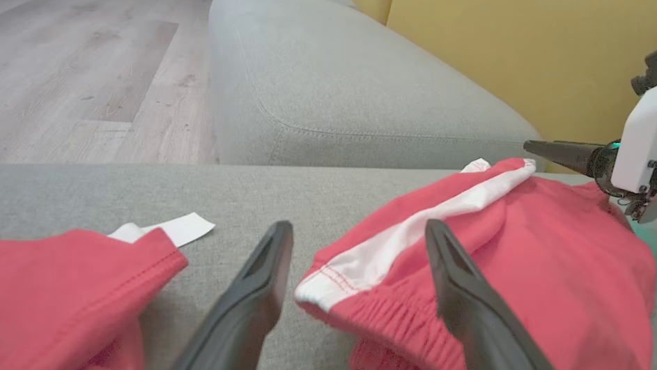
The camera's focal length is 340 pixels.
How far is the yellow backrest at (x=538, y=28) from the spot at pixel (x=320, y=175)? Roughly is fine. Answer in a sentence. The distance separating the yellow backrest at (x=538, y=28) and the spot at pixel (x=320, y=175) is roughly 27 in.
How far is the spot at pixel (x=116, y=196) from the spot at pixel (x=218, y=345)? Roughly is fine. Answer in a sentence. The distance separating the spot at pixel (x=116, y=196) and the spot at pixel (x=218, y=345) is roughly 8 in.
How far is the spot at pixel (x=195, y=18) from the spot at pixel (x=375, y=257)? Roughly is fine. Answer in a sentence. The distance separating the spot at pixel (x=195, y=18) and the spot at pixel (x=375, y=257) is roughly 91 in.
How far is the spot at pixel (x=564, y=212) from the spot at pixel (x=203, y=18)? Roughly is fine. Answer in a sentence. The distance separating the spot at pixel (x=564, y=212) and the spot at pixel (x=203, y=18) is roughly 91 in.
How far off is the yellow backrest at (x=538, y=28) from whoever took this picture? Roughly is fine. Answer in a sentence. The camera is separated from the yellow backrest at (x=538, y=28) by 27 in.
